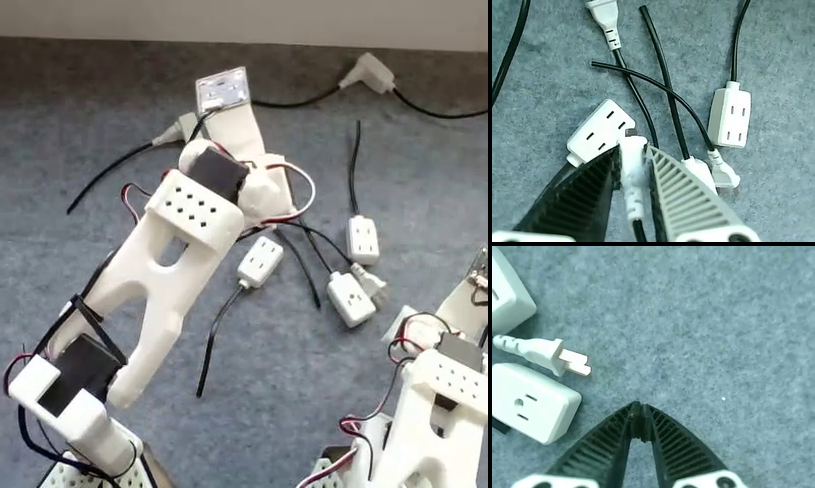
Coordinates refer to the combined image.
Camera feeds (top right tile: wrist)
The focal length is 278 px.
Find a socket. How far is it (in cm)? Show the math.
Position in the image: (599, 128)
Edge pixels: (570, 162), (622, 110)
Size in the image = √((622 − 570)² + (162 − 110)²) = 74 px
True size ≈ 5.7 cm
Depth = focal length × true size / size in the image = 278 × 5.7 / 74 = 21.4 cm
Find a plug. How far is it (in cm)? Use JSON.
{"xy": [632, 167], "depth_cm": 12.5}
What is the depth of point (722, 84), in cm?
25.5
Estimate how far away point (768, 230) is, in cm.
29.3
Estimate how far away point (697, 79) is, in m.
0.247
